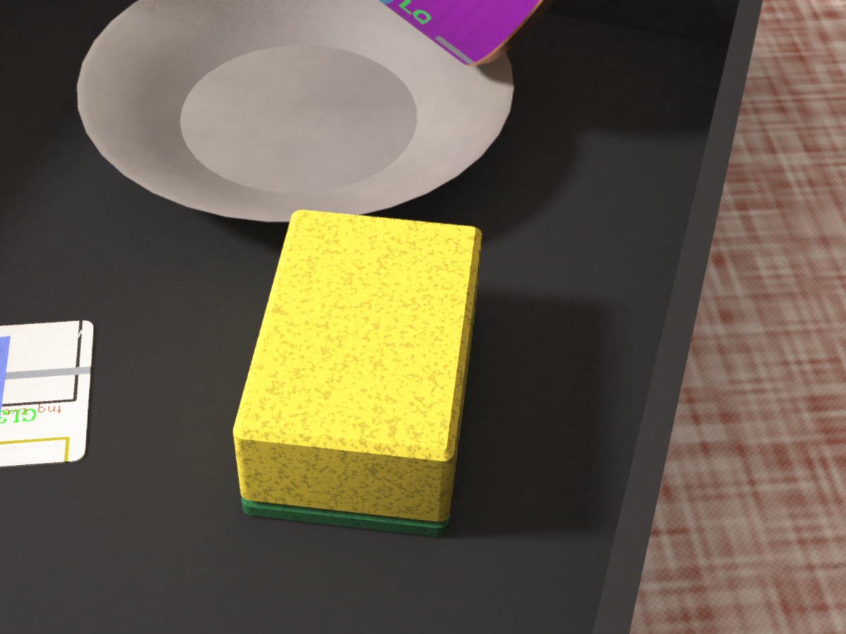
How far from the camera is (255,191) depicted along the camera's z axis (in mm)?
449

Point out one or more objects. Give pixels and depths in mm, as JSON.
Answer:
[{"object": "sponge", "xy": [361, 375], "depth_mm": 353}]

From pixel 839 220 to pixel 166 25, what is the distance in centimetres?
25.1

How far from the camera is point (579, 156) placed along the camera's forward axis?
1.555ft

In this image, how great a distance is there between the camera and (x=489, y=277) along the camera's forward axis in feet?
1.415

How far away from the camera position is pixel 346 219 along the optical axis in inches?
15.53

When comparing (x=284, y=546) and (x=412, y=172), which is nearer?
(x=284, y=546)

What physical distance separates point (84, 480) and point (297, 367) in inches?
2.80

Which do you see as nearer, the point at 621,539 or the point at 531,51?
the point at 621,539

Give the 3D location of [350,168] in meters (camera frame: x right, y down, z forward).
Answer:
(-0.025, -0.051, 0.460)

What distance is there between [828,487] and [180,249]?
0.213m

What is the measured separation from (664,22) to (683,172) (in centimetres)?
8.3

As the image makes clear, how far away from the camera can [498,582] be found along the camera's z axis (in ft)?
1.160

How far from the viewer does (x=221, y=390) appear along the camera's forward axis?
1.299 feet

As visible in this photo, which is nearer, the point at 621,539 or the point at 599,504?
the point at 621,539

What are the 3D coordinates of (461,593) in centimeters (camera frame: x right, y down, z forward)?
(1.0, 7.2, 35.1)

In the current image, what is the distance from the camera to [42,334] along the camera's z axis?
408 mm

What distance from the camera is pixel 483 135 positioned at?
44.8 cm
